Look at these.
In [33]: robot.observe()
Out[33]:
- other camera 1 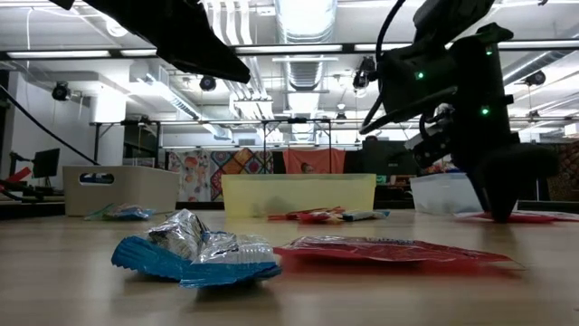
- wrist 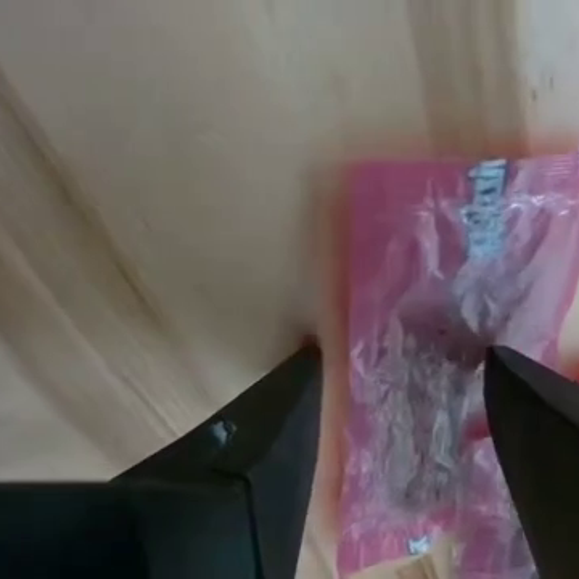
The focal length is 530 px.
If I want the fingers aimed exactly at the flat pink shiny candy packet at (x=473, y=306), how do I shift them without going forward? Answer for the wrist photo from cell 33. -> Right: 1.2 centimetres / up: 1.4 centimetres
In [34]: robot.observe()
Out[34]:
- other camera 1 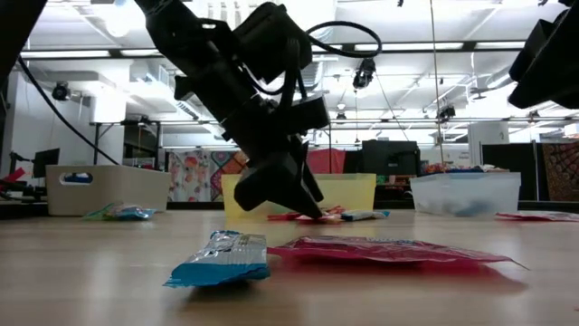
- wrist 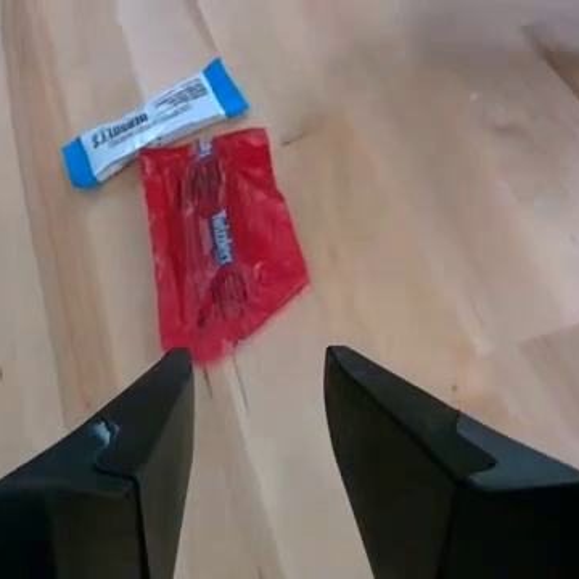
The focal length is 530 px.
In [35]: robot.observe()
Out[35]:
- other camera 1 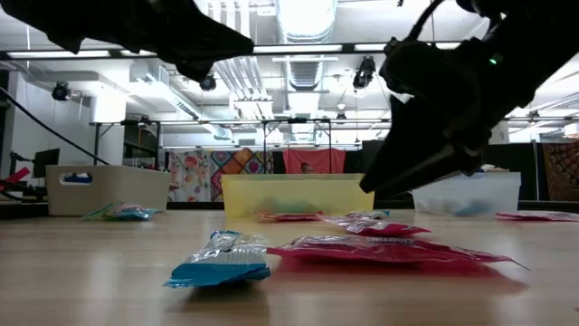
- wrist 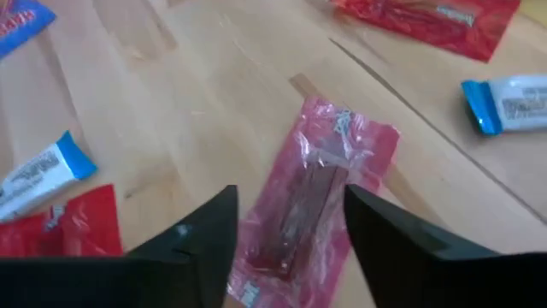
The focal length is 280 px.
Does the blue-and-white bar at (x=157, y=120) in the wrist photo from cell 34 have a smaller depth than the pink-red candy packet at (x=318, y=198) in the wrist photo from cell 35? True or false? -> False
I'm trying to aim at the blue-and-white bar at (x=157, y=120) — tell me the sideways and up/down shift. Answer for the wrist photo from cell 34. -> Left: 4.3 centimetres / up: 4.2 centimetres
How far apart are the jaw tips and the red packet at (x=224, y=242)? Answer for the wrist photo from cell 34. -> 11.9 centimetres
